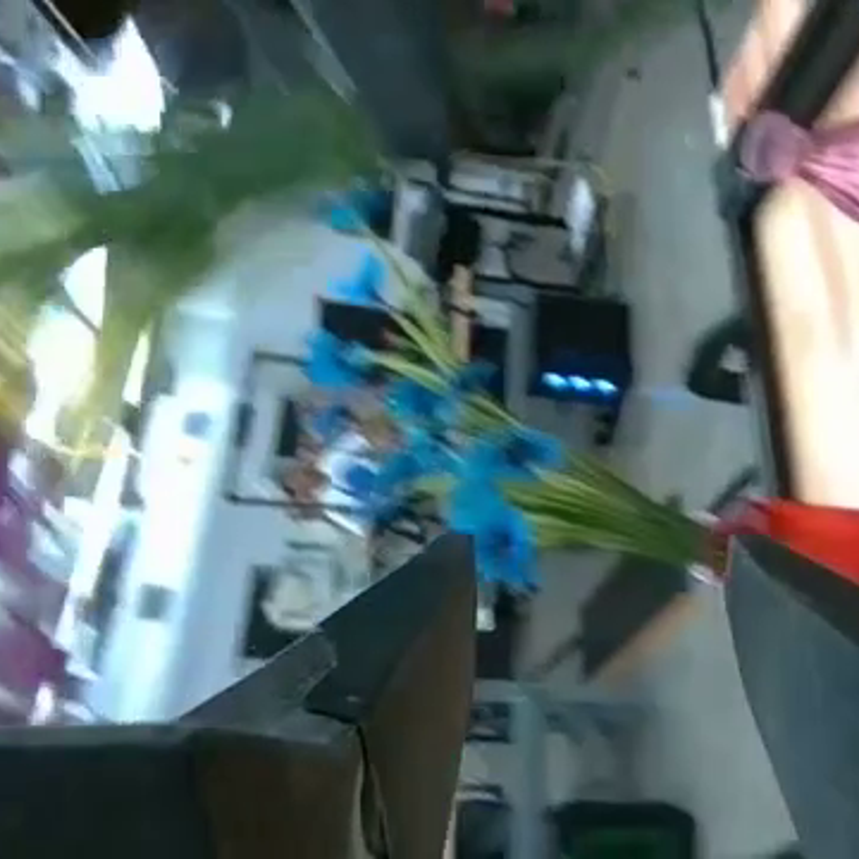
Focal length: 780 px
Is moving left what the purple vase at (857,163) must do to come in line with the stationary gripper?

yes

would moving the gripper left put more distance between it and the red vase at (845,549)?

yes

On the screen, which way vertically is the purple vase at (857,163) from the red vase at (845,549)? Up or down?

up

